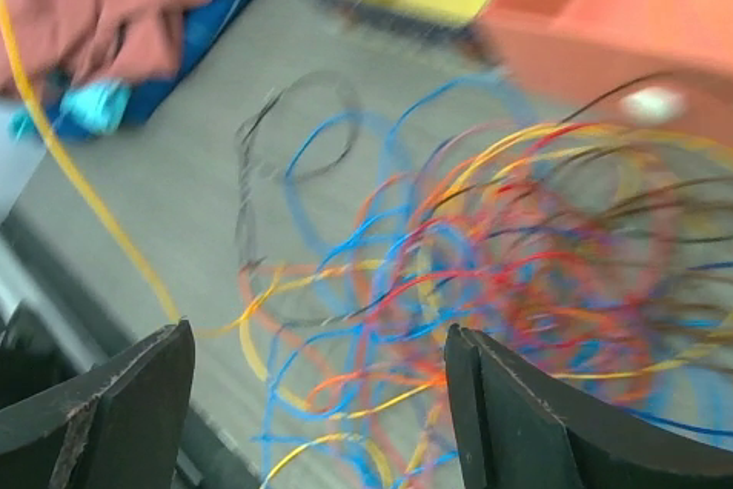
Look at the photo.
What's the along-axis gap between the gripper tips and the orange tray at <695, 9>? 8.6 inches
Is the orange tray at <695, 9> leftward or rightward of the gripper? right
